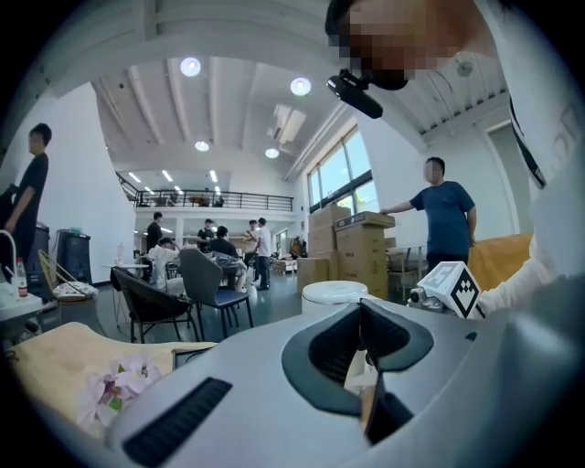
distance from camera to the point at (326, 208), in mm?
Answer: 2205 millimetres
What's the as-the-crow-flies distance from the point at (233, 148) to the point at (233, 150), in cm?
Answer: 11.8 centimetres
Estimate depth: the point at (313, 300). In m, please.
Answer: 0.242 metres
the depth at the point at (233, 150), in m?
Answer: 5.444 metres
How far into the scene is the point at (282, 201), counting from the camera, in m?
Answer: 5.982 metres
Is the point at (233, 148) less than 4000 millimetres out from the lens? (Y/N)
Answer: N
